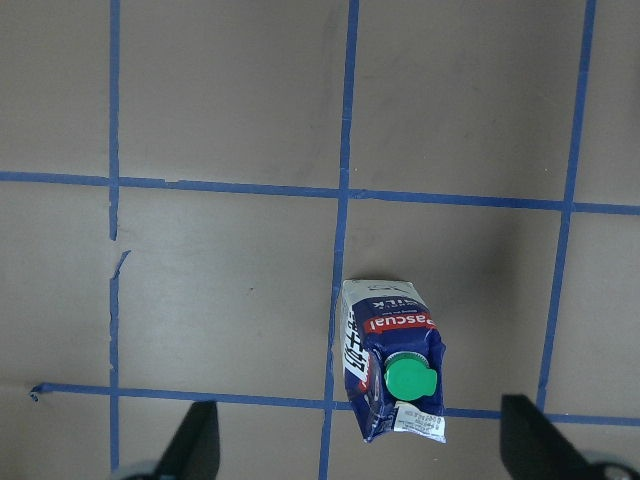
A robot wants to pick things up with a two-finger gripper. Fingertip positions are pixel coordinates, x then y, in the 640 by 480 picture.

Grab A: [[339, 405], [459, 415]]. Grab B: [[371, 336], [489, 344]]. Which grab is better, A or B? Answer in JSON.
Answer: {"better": "A", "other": "finger_hits_object"}

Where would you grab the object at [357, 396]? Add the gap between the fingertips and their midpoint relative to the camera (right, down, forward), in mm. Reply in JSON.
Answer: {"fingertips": [[341, 362], [460, 371]], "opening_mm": 87, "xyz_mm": [58, 93, 342]}

